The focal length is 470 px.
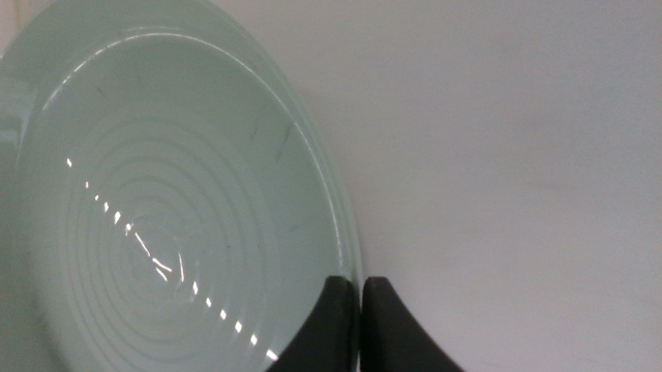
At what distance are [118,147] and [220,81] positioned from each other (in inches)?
2.11

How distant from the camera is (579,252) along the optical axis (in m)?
0.204

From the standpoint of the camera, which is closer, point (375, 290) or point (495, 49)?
point (375, 290)

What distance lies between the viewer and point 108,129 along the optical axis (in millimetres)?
207

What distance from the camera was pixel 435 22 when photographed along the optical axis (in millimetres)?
222

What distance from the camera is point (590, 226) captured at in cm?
20.3

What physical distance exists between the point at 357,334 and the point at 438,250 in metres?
0.113

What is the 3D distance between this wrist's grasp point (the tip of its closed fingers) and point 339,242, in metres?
0.110

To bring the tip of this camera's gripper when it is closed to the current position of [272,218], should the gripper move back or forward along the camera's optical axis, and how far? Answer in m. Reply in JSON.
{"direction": "forward", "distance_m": 0.093}

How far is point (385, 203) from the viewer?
229 millimetres

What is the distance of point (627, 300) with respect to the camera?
198 mm

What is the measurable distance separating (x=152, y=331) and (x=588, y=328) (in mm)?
186

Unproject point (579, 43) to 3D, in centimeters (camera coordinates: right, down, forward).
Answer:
(11.1, -6.3, 20.4)

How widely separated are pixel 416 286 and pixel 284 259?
0.214 feet

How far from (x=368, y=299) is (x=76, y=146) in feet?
0.533

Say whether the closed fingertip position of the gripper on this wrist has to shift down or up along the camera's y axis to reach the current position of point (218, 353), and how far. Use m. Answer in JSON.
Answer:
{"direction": "down", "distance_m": 0.040}

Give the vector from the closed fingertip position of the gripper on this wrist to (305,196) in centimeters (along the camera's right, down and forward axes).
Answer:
(-1.6, -2.8, 9.4)

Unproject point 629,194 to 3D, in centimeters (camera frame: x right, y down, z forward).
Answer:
(12.9, 0.3, 19.9)

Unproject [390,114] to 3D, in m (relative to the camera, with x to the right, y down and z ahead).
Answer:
(0.032, -0.036, 0.228)

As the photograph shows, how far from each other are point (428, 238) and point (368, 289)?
0.402 feet

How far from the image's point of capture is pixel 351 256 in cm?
22.8

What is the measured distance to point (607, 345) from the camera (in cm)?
20.0

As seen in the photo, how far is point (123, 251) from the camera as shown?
201mm

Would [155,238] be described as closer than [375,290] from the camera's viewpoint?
No

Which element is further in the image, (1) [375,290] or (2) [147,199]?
(2) [147,199]
